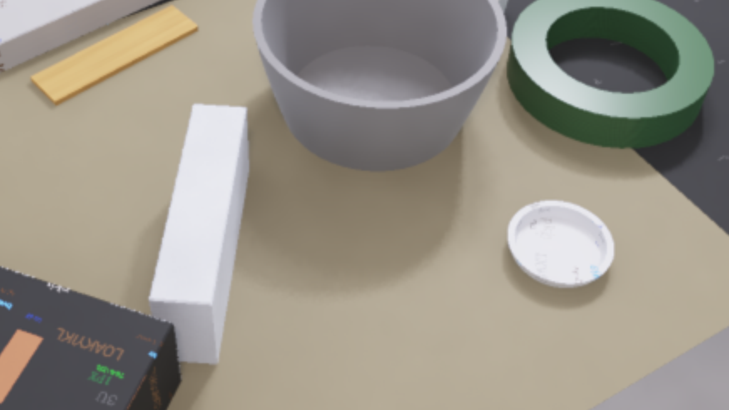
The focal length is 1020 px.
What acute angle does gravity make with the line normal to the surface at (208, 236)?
~0°.
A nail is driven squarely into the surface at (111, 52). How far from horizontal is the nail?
~90°.
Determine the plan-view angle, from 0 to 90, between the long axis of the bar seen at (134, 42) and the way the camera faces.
~43°.
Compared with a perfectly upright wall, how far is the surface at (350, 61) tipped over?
~90°.
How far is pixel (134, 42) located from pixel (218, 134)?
~14.2 cm.
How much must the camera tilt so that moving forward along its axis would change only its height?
~41°.
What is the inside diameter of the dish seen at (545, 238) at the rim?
~4.6 cm.
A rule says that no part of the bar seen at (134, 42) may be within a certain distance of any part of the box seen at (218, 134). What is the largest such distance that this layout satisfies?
~9.2 cm.
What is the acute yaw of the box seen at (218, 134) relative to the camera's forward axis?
~1°.
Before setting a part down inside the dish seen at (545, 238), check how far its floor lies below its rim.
~0.6 cm.
